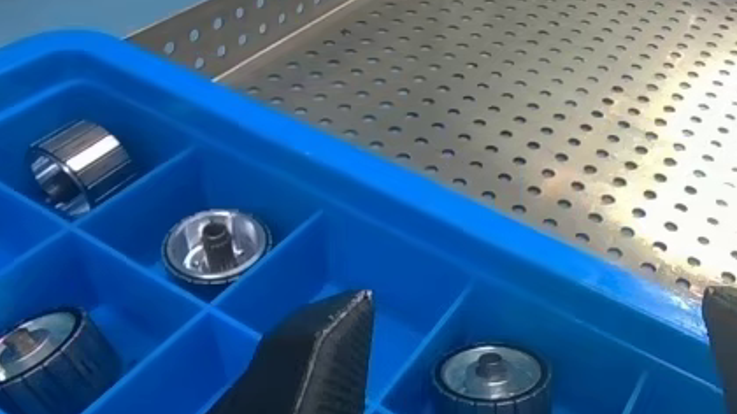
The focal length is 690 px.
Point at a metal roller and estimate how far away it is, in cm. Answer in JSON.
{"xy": [492, 386], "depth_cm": 19.4}
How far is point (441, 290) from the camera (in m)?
0.216
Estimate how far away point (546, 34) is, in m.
0.412
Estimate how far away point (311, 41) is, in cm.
37.6
